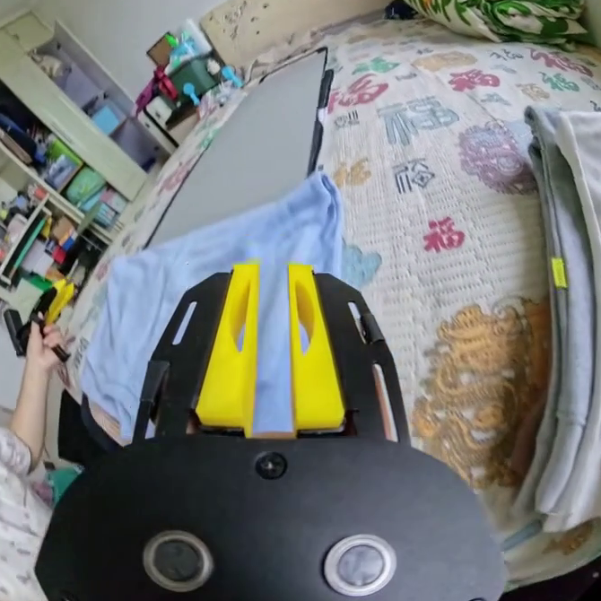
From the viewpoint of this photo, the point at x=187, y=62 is 2140 millimeters away.
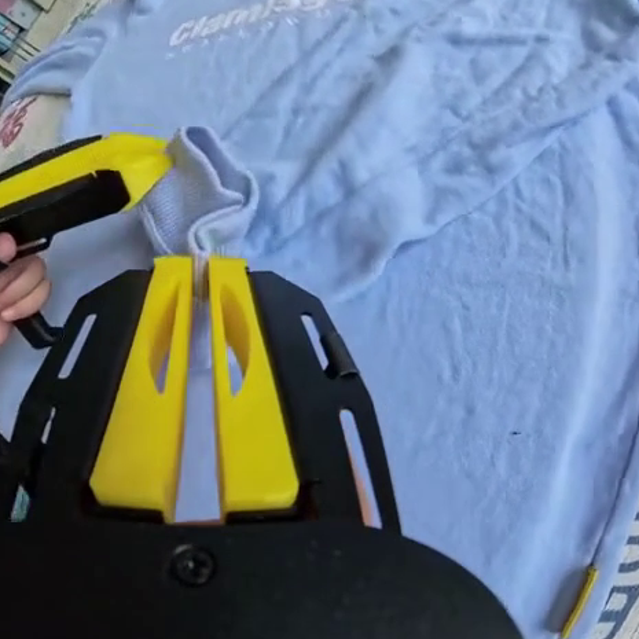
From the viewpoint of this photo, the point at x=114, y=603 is 40 millimeters away.
